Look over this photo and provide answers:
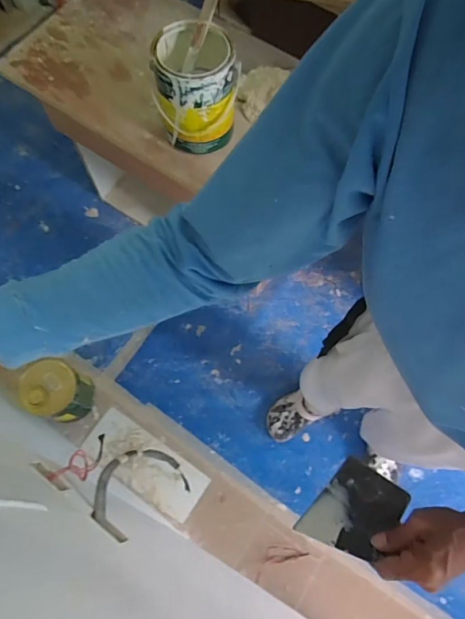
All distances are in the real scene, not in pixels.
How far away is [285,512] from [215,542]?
231 mm

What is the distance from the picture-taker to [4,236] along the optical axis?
1715mm

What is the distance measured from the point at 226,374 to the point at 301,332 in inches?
12.22

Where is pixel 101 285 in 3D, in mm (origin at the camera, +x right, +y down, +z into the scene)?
(-115, -21, 380)

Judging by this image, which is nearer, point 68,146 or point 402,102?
point 402,102

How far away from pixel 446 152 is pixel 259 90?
0.985 meters

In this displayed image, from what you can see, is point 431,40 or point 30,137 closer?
point 431,40

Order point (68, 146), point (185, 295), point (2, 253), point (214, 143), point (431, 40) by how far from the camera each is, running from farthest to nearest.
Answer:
point (68, 146) → point (2, 253) → point (214, 143) → point (185, 295) → point (431, 40)

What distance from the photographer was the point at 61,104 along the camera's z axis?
3.489ft

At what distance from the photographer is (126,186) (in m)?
1.700

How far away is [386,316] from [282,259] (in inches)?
4.15

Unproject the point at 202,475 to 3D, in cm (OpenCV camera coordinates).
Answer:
(-9.5, 53.3, 138.7)

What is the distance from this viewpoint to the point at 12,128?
1.878 meters

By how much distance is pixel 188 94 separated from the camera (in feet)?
2.784

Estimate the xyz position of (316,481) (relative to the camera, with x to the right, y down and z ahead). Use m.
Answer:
(0.269, 0.548, 1.378)

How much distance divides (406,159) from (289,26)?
1.049 m

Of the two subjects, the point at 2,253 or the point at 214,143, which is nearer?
the point at 214,143

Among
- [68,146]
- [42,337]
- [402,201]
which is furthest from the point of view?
[68,146]

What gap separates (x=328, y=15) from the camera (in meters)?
1.036

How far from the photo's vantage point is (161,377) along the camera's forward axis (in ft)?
4.884

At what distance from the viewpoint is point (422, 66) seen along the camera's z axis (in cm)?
19.8

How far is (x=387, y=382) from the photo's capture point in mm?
653

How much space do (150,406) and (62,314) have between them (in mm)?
1160
